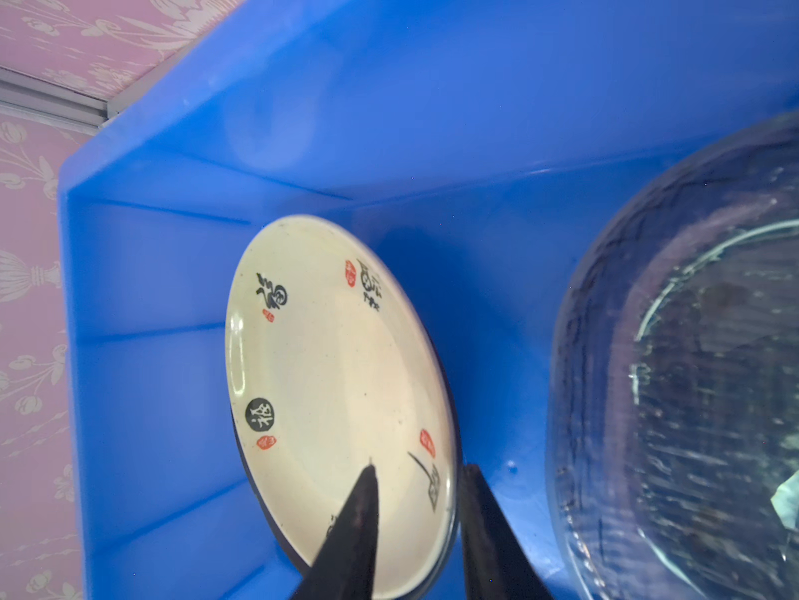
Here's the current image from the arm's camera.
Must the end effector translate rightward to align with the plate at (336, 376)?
no
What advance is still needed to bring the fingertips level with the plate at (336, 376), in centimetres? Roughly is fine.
7
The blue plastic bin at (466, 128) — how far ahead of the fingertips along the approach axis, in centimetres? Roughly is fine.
4
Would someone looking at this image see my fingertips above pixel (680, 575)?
yes
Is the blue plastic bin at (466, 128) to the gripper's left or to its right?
right
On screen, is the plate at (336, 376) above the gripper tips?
yes
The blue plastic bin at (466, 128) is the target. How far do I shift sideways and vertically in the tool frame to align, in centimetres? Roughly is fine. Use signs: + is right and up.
[1, 8]
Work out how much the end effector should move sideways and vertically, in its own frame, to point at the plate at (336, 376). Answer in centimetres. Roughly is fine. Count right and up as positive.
[-4, -2]
